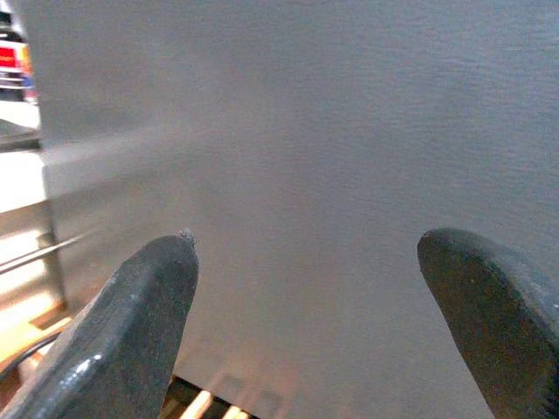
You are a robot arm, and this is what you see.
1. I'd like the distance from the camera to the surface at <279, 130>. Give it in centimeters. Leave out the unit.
20.7
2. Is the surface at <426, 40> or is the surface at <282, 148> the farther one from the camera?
surface at <282, 148>
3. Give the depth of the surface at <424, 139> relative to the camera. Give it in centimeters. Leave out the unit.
17.6
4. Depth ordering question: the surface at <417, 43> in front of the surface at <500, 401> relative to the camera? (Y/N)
N.
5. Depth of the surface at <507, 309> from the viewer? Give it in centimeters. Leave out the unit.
6.5
